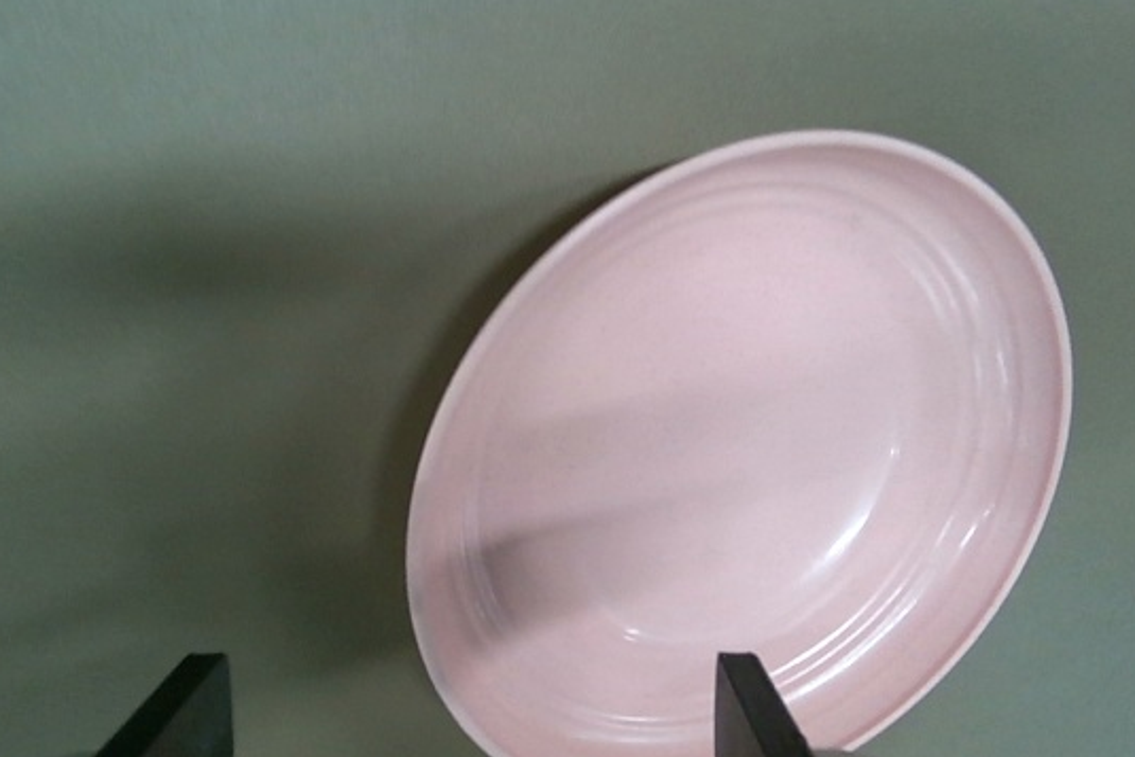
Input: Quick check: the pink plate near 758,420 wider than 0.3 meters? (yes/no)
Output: No.
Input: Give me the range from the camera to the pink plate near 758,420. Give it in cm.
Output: Roughly 23.4 centimeters from the viewpoint.
